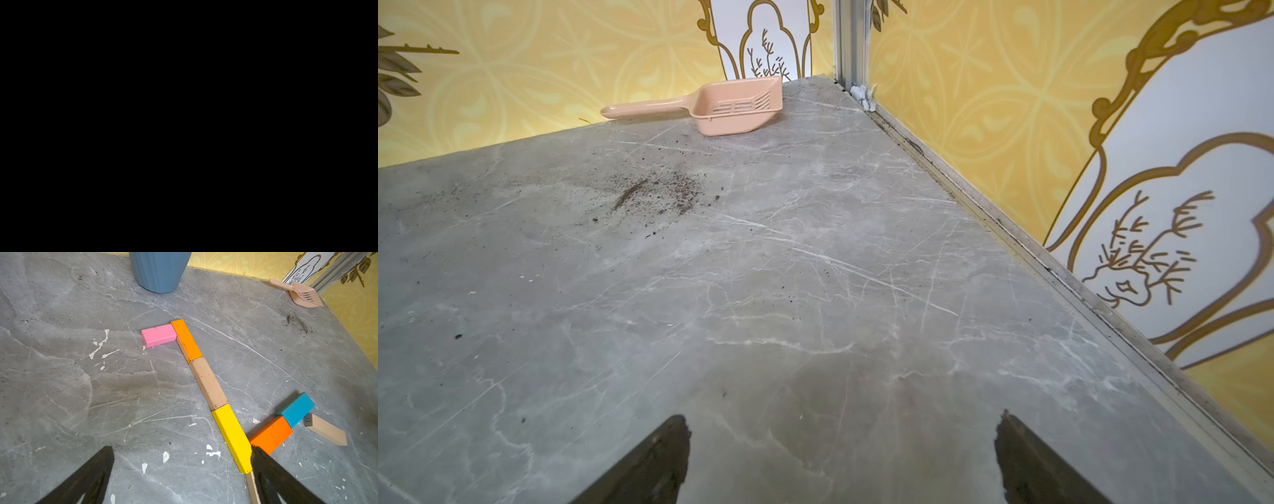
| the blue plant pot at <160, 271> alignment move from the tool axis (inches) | left 1.4, then up 5.1 |
